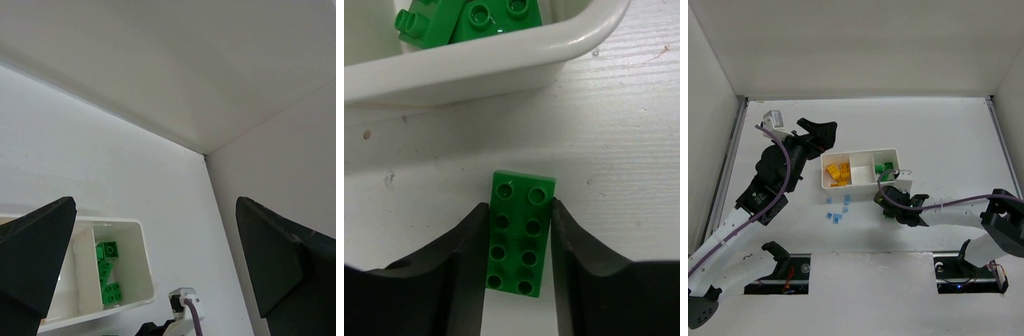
depth check: the white tray @ (464, 62) vs the desk @ (675, 139), which is farther
Answer: The desk
Please report the distance between the lens and the surface at (655, 163).
Answer: Roughly 0.139 m
depth from camera for the green brick @ (519, 238)
Answer: Roughly 0.144 m
Is the surface at (655, 5) more distant from the camera than 0.26 m? Yes or no?
Answer: No
Quick one: depth of the surface at (413, 162)?
Answer: Roughly 0.162 m
What's the distance to the surface at (519, 150) from the camera position?
Answer: Roughly 0.150 m
Let me know the depth of the surface at (450, 174).
Answer: Roughly 0.159 m
Work out how far the surface at (531, 104) is from the camera's viewpoint.
Answer: Roughly 0.146 m
